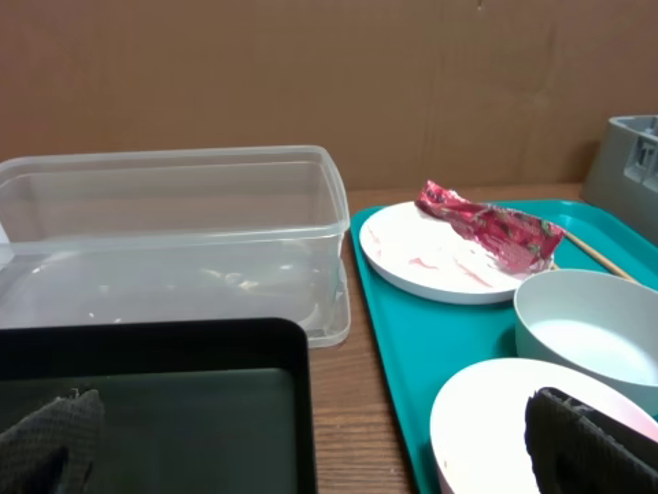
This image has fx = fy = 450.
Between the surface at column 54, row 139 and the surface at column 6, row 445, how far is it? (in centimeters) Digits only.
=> 61.1
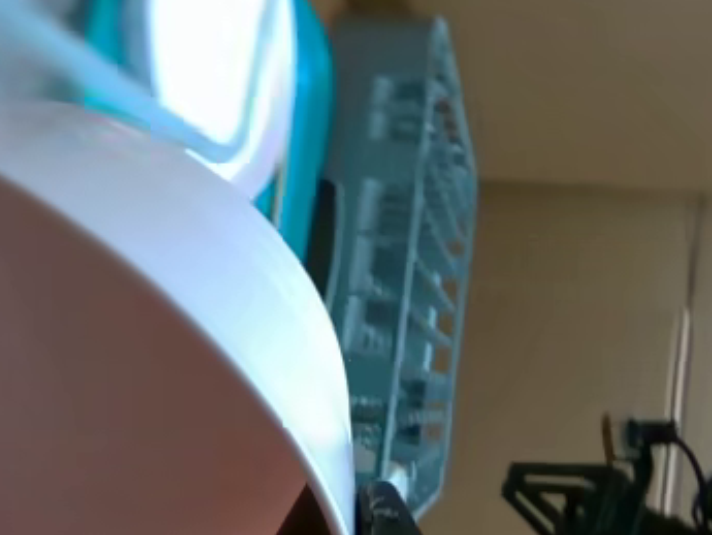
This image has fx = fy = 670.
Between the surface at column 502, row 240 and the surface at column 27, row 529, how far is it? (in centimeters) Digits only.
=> 112.8
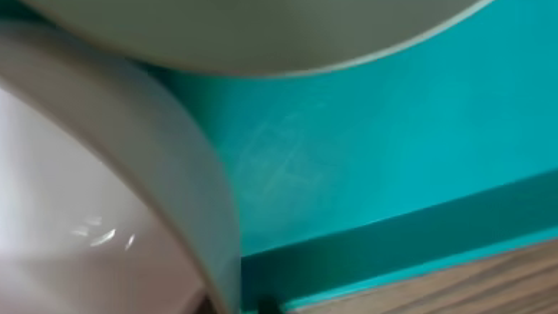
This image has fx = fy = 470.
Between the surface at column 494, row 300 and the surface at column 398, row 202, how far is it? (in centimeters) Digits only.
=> 7.5
